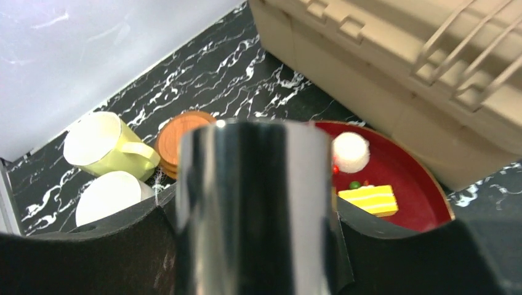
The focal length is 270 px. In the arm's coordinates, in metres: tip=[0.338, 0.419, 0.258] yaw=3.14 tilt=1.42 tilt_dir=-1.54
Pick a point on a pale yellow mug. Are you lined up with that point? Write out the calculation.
Pale yellow mug: pixel (104, 147)
Spot straight below the gripper: (289, 254)
Offset right in the picture ≈ -0.227 m
Offset up in the picture ≈ 0.125 m
Picture right, in the arm's axes = (cos(yaw), sin(yaw)) = (cos(3.14), sin(3.14)) = (-1.000, 0.002)
Picture up, in the arm's axes = (-sin(yaw), cos(yaw)) = (-0.002, -1.000)
Move = offset right × picture right + offset up × picture up = -0.227 × (-1.000, 0.002) + 0.125 × (-0.002, -1.000) = (0.227, -0.125) m
Goal = tip + move = (0.338, 0.419) + (0.227, -0.125) = (0.565, 0.294) m
Distance to move = √(0.227² + (-0.125)²) = 0.259 m
Lined up (within 0.02 m)? 0.259 ≥ 0.02, so no
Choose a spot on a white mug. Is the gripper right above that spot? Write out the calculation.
White mug: pixel (116, 190)
Spot straight below the gripper: (289, 254)
Offset right in the picture ≈ -0.206 m
Offset up in the picture ≈ 0.070 m
Picture right, in the arm's axes = (cos(yaw), sin(yaw)) = (cos(3.14), sin(3.14)) = (-1.000, 0.002)
Picture up, in the arm's axes = (-sin(yaw), cos(yaw)) = (-0.002, -1.000)
Move = offset right × picture right + offset up × picture up = -0.206 × (-1.000, 0.002) + 0.070 × (-0.002, -1.000) = (0.206, -0.070) m
Goal = tip + move = (0.338, 0.419) + (0.206, -0.070) = (0.544, 0.349) m
Distance to move = √(0.206² + (-0.070)²) = 0.218 m
Lined up (within 0.02 m)? 0.218 ≥ 0.02, so no
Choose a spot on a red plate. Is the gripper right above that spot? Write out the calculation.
Red plate: pixel (392, 169)
Spot straight below the gripper: (289, 254)
Offset right in the picture ≈ 0.151 m
Offset up in the picture ≈ 0.104 m
Picture right, in the arm's axes = (cos(yaw), sin(yaw)) = (cos(3.14), sin(3.14)) = (-1.000, 0.002)
Picture up, in the arm's axes = (-sin(yaw), cos(yaw)) = (-0.002, -1.000)
Move = offset right × picture right + offset up × picture up = 0.151 × (-1.000, 0.002) + 0.104 × (-0.002, -1.000) = (-0.151, -0.104) m
Goal = tip + move = (0.338, 0.419) + (-0.151, -0.104) = (0.187, 0.315) m
Distance to move = √((-0.151)² + (-0.104)²) = 0.183 m
Lined up (within 0.02 m)? 0.183 ≥ 0.02, so no
